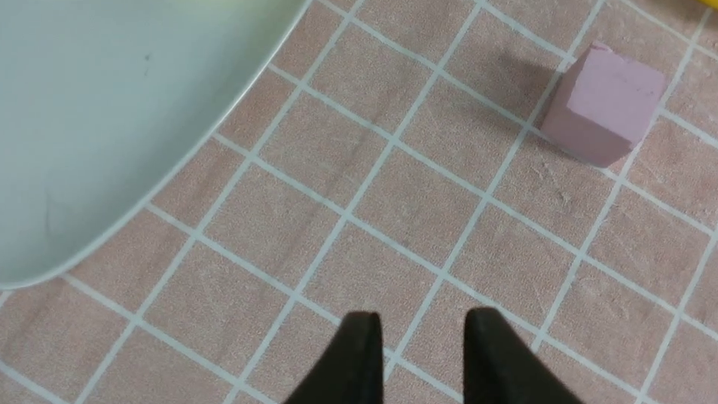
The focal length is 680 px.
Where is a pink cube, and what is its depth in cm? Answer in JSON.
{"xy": [610, 90], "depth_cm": 28.7}
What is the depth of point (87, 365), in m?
0.274
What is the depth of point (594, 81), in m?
0.287
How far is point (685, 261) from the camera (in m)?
0.307
